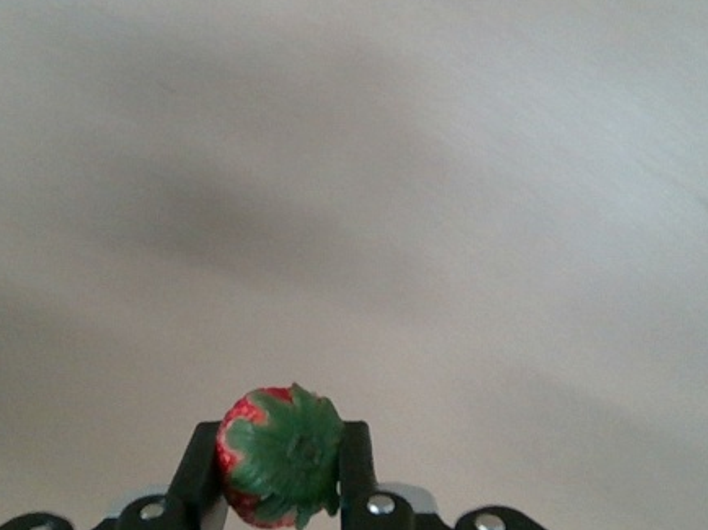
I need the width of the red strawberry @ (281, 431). Best guess: 2.7 cm.
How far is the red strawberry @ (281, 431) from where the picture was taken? Looks like 14.3 cm.
